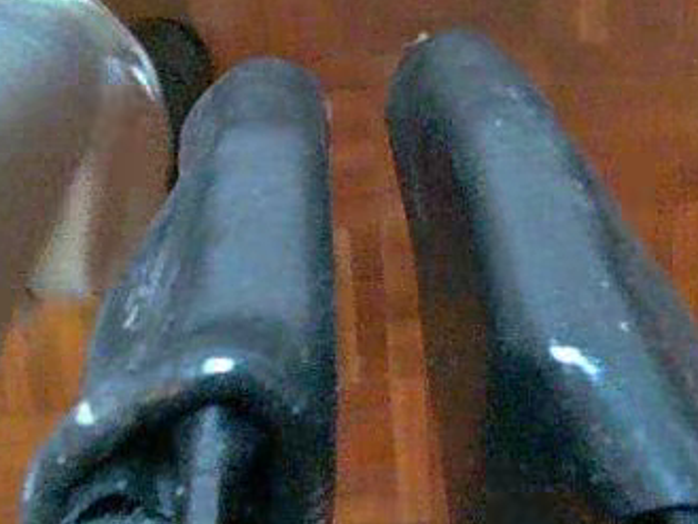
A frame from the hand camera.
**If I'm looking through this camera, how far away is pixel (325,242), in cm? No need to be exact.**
6 centimetres

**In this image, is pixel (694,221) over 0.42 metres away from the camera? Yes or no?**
yes

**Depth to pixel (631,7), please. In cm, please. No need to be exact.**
65 centimetres

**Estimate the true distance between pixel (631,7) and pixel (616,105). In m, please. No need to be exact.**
0.08 metres

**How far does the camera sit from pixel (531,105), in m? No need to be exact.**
0.07 metres

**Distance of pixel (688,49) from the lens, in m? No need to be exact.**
0.67 metres

